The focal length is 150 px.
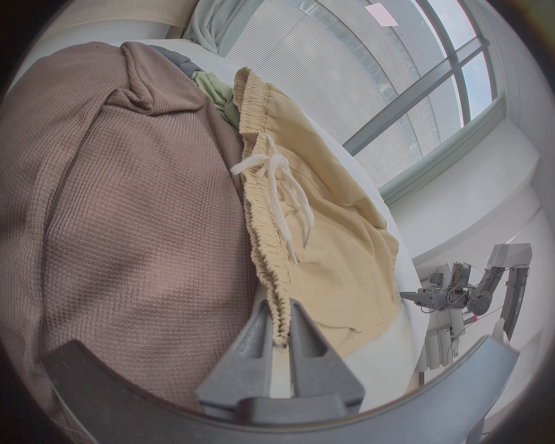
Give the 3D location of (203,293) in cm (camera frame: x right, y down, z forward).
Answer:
(-4.0, 3.9, 7.1)

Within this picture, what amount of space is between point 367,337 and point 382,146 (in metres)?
1.683

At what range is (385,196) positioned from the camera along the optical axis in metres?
1.590

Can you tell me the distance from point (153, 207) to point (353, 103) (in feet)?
5.046

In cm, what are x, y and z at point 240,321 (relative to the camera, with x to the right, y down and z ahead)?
(-2.3, 6.0, 7.9)

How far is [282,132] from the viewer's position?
156mm

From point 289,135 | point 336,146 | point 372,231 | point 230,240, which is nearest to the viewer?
point 230,240

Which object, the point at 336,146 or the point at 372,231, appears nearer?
the point at 372,231

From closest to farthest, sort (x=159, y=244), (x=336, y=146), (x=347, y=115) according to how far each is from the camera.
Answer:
(x=159, y=244), (x=336, y=146), (x=347, y=115)

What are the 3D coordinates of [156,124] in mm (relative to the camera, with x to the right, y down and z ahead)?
(-86, -69, 75)

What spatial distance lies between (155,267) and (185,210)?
0.036 meters

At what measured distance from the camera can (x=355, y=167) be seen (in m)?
0.878

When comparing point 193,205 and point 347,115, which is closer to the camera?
point 193,205

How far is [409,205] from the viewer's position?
4.978 ft

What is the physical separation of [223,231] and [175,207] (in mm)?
33

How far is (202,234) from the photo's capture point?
8.4 cm

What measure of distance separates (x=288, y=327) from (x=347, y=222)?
0.179 meters

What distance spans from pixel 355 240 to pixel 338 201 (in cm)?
6.6

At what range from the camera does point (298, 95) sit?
0.931 meters

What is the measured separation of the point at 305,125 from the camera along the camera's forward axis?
0.150m

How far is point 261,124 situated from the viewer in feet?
0.475

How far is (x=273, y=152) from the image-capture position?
128 millimetres
